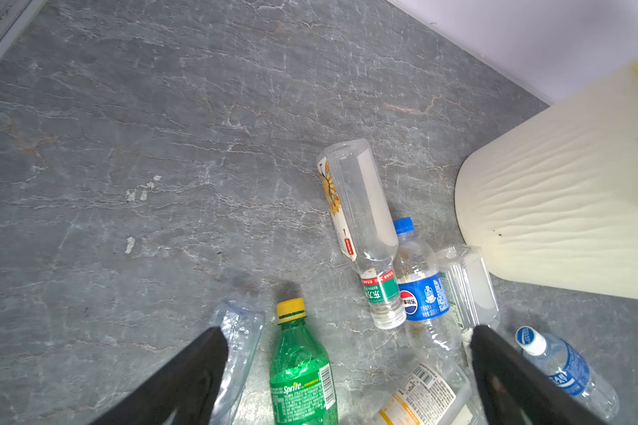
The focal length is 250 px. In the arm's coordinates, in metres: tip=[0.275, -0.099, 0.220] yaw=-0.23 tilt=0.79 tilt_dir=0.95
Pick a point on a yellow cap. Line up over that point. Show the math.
Yellow cap: pixel (291, 309)
Where the gripper would land: (274, 295)
Offset right in the image ≈ 0.015 m
Offset up in the image ≈ -0.011 m
Image right, in the arm's axes = (cos(yaw), sin(yaw)) = (cos(-0.23), sin(-0.23)) = (0.974, -0.228)
Image up, in the arm's axes = (-sin(yaw), cos(yaw)) = (0.228, 0.974)
Move = offset right × image right + offset up × image up = 0.015 × (0.974, -0.228) + (-0.011) × (0.228, 0.974) = (0.012, -0.014) m
New position = tip + move = (0.275, -0.099) + (0.012, -0.014) = (0.287, -0.113) m
Length of the move = √(0.012² + (-0.014)²) = 0.018 m
Lined up to begin with (within 0.02 m)? 0.018 < 0.02, so yes
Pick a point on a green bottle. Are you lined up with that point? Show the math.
Green bottle: pixel (303, 392)
Where the gripper would land: (274, 295)
Offset right in the image ≈ 0.023 m
Offset up in the image ≈ -0.074 m
Image right, in the arm's axes = (cos(yaw), sin(yaw)) = (cos(-0.23), sin(-0.23)) = (0.974, -0.228)
Image up, in the arm's axes = (-sin(yaw), cos(yaw)) = (0.228, 0.974)
Move = offset right × image right + offset up × image up = 0.023 × (0.974, -0.228) + (-0.074) × (0.228, 0.974) = (0.006, -0.077) m
New position = tip + move = (0.275, -0.099) + (0.006, -0.077) = (0.281, -0.176) m
Length of the move = √(0.006² + (-0.077)²) = 0.077 m
Lined up (within 0.02 m)? 0.077 ≥ 0.02, so no
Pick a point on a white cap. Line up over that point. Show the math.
White cap: pixel (530, 340)
Where the gripper would land: (274, 295)
Offset right in the image ≈ 0.349 m
Offset up in the image ≈ -0.065 m
Image right, in the arm's axes = (cos(yaw), sin(yaw)) = (cos(-0.23), sin(-0.23)) = (0.974, -0.228)
Image up, in the arm's axes = (-sin(yaw), cos(yaw)) = (0.228, 0.974)
Move = offset right × image right + offset up × image up = 0.349 × (0.974, -0.228) + (-0.065) × (0.228, 0.974) = (0.325, -0.143) m
New position = tip + move = (0.275, -0.099) + (0.325, -0.143) = (0.600, -0.242) m
Length of the move = √(0.325² + (-0.143)²) = 0.355 m
Lined up to begin with (within 0.02 m)? 0.355 ≥ 0.02, so no
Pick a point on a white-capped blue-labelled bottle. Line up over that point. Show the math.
White-capped blue-labelled bottle: pixel (549, 352)
Where the gripper would land: (274, 295)
Offset right in the image ≈ 0.372 m
Offset up in the image ≈ -0.080 m
Image right, in the arm's axes = (cos(yaw), sin(yaw)) = (cos(-0.23), sin(-0.23)) = (0.974, -0.228)
Image up, in the arm's axes = (-sin(yaw), cos(yaw)) = (0.228, 0.974)
Move = offset right × image right + offset up × image up = 0.372 × (0.974, -0.228) + (-0.080) × (0.228, 0.974) = (0.344, -0.163) m
New position = tip + move = (0.275, -0.099) + (0.344, -0.163) = (0.619, -0.262) m
Length of the move = √(0.344² + (-0.163)²) = 0.381 m
Lined up to begin with (within 0.02 m)? 0.381 ≥ 0.02, so no
